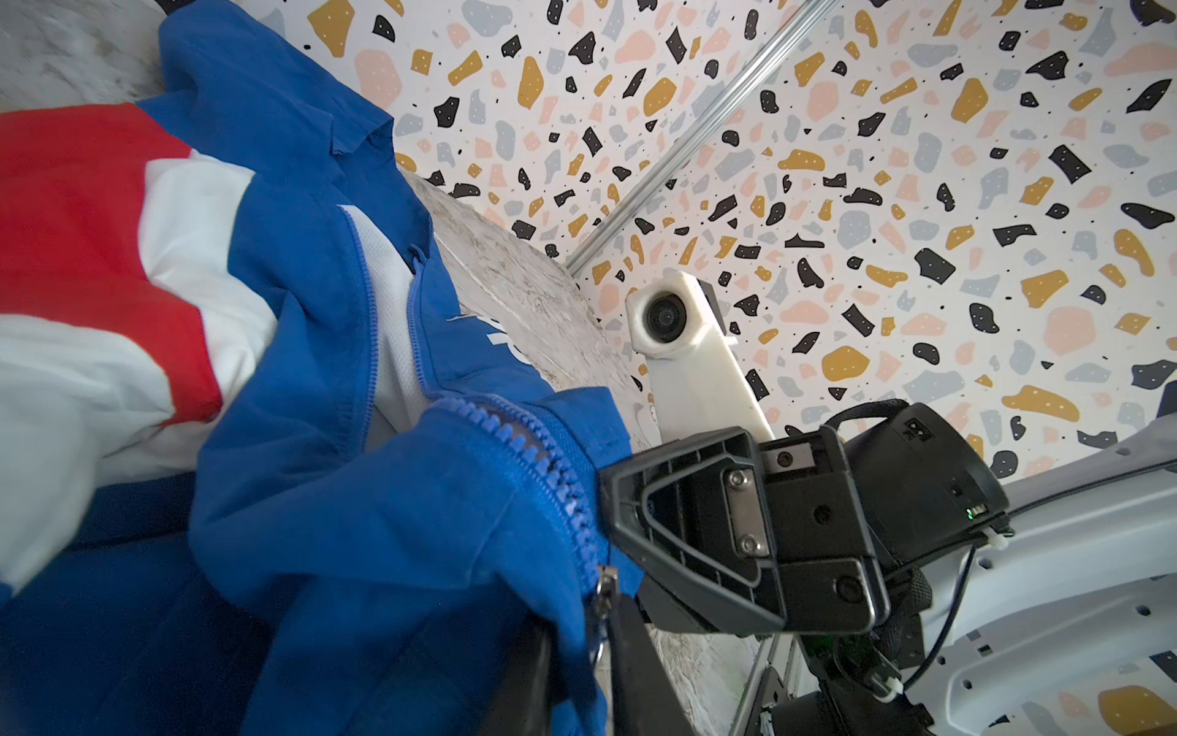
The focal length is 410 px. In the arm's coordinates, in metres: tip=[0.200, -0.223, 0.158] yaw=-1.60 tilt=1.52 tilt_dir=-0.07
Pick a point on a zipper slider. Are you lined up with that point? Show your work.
Zipper slider: pixel (602, 601)
Where the gripper would land if it went straight down: (577, 627)
Offset right in the picture ≈ -0.002 m
Offset up in the picture ≈ 0.000 m
Picture right, in the arm's axes = (cos(yaw), sin(yaw)) = (cos(-1.60), sin(-1.60)) = (-0.029, -1.000)
Picture up, in the arm's axes = (-sin(yaw), cos(yaw)) = (1.000, -0.029)
Move = offset right × picture right + offset up × picture up = -0.002 × (-0.029, -1.000) + 0.000 × (1.000, -0.029) = (0.000, 0.002) m
Goal = tip + move = (0.200, -0.223) + (0.000, 0.002) = (0.200, -0.221) m
Distance to move = √(0.000² + 0.002²) = 0.002 m
Lined up (within 0.02 m)? 0.002 < 0.02, so yes
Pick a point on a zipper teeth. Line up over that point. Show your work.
Zipper teeth: pixel (549, 466)
Where the gripper would land if it went straight down: (577, 627)
Offset right in the picture ≈ -0.026 m
Offset up in the picture ≈ 0.017 m
Picture right, in the arm's axes = (cos(yaw), sin(yaw)) = (cos(-1.60), sin(-1.60)) = (-0.029, -1.000)
Picture up, in the arm's axes = (-sin(yaw), cos(yaw)) = (1.000, -0.029)
Move = offset right × picture right + offset up × picture up = -0.026 × (-0.029, -1.000) + 0.017 × (1.000, -0.029) = (0.018, 0.026) m
Goal = tip + move = (0.200, -0.223) + (0.018, 0.026) = (0.218, -0.197) m
Distance to move = √(0.018² + 0.026²) = 0.032 m
Already lined up (within 0.02 m)? 0.032 ≥ 0.02, so no
